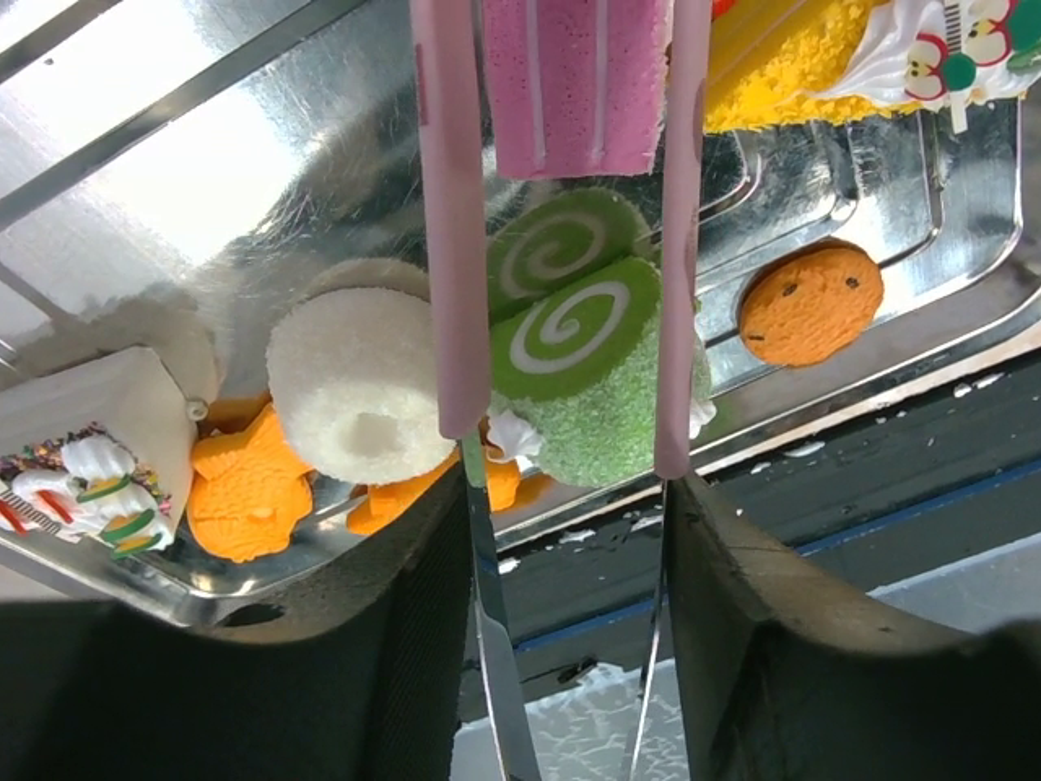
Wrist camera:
If the robot picked up the pink pastry near (576, 49), it would carry it to the orange cookie near (810, 305) by moving it to the right in the frame.
Pushing the orange cookie near (810, 305) to the pink pastry near (576, 49) moves it, in depth from the camera, closer
In this shot, the vertical image direction of the orange cookie near (810, 305) with respect to the pink pastry near (576, 49) is down.
